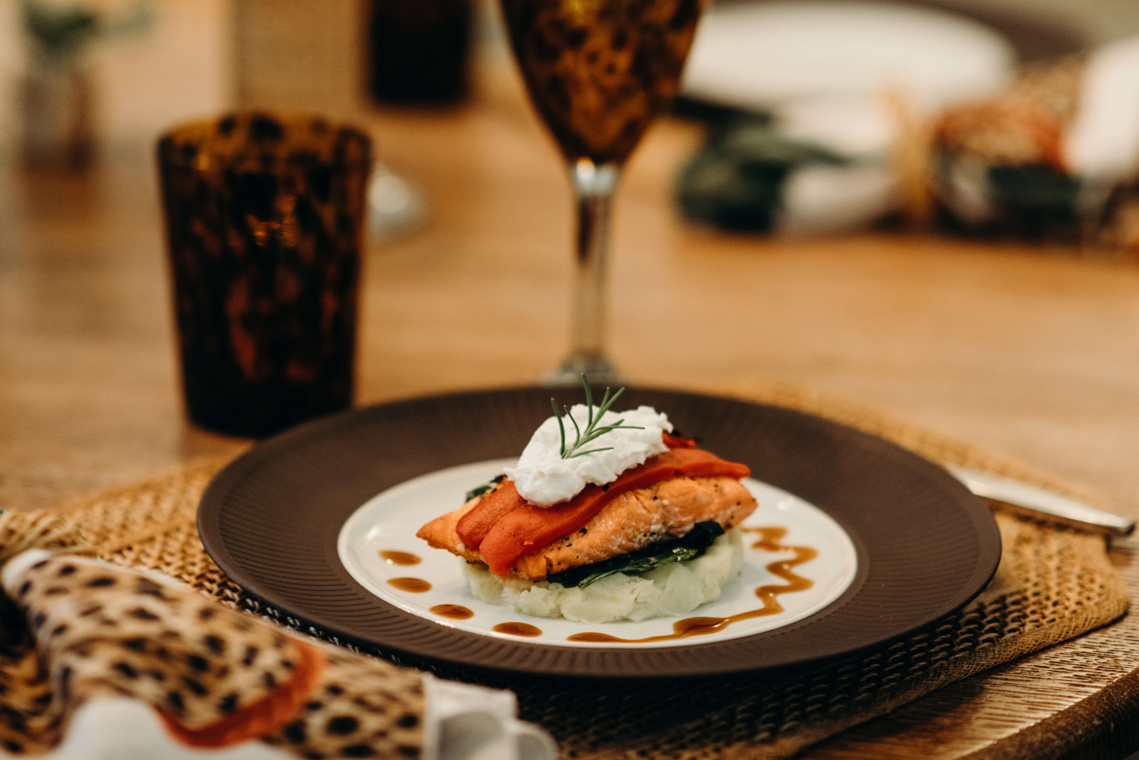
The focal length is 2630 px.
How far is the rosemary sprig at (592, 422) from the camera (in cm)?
87.3
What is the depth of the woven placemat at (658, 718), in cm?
85.8
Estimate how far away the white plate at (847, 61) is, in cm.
191.8
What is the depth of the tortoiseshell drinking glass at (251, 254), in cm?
100.4
